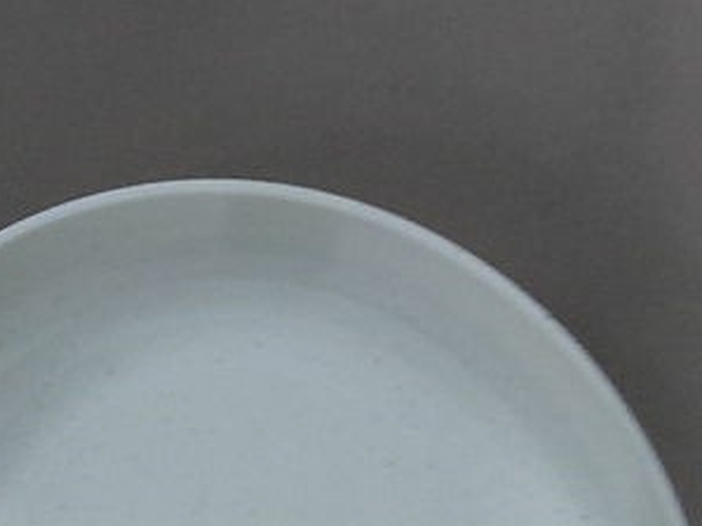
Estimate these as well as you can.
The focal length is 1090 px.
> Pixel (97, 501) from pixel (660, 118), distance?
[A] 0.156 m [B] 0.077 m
A
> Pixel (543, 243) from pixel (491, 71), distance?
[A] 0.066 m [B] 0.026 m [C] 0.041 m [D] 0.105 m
C
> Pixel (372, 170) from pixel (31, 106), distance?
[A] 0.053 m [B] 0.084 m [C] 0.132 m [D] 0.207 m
B
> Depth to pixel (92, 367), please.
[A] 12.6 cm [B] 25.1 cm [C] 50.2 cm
B
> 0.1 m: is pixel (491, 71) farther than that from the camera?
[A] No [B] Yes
B
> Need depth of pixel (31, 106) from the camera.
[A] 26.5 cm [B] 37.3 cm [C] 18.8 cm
A
